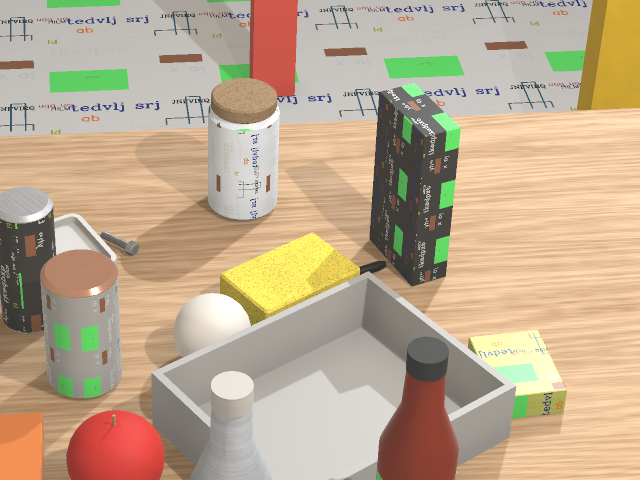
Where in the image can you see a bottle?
(420, 420)

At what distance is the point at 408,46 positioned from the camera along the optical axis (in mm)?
3643

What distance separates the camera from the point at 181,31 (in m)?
3.66

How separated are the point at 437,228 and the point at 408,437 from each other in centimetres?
41.2

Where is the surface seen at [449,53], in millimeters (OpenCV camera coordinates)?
(268, -386, 3626)

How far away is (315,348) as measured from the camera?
5.272 feet

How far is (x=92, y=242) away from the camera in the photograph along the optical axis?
5.662 feet

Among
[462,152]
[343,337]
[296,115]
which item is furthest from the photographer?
[296,115]

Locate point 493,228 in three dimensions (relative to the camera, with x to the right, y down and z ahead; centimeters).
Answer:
(17.6, -1.2, 177.5)

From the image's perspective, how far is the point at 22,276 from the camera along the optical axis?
5.149ft

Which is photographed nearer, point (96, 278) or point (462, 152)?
point (96, 278)

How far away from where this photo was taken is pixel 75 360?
4.967 ft

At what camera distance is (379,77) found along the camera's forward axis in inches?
139.35

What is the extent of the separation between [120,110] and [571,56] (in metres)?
0.95

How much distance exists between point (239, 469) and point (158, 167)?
652 mm

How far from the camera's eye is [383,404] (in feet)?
5.09

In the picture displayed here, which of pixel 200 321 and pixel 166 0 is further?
pixel 166 0

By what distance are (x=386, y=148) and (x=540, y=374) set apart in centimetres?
26.9

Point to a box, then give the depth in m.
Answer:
(413, 183), 1.633 m
